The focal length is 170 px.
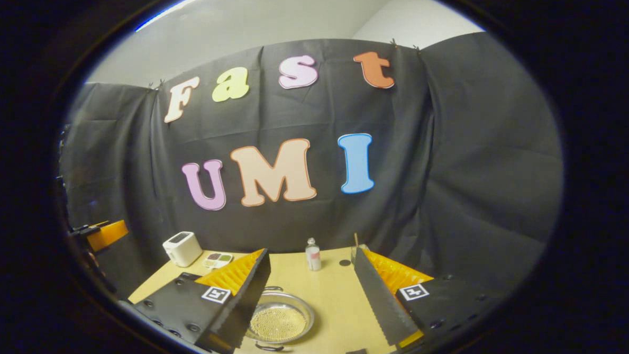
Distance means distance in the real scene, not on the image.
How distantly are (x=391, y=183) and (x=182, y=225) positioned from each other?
112.3 centimetres

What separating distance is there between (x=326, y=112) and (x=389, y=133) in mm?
310

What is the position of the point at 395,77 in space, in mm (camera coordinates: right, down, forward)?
(426, -588, 665)

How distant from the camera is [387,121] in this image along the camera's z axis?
0.705 m

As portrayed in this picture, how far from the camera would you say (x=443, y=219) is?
1.978 feet

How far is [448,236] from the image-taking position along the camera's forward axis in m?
0.554

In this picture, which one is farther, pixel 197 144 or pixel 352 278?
pixel 197 144

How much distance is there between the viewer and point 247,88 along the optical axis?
2.182ft

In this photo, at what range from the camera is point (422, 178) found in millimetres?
723

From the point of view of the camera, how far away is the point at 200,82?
0.598 metres

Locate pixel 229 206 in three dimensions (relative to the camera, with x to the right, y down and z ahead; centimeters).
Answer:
(-39.9, 15.5, 72.0)

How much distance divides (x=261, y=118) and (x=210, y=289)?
74.2 centimetres

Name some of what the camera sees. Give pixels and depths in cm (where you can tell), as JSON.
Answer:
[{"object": "wooden table", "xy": [337, 301], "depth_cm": 42.7}, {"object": "shallow metal pot", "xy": [280, 322]}, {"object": "small bottle", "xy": [313, 256], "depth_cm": 60.6}]

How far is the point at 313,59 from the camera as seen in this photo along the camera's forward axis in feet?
2.175

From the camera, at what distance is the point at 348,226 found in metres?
0.778

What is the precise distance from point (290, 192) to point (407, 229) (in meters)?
0.669

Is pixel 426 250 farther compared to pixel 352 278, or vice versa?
pixel 426 250

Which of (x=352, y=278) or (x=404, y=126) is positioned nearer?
(x=352, y=278)
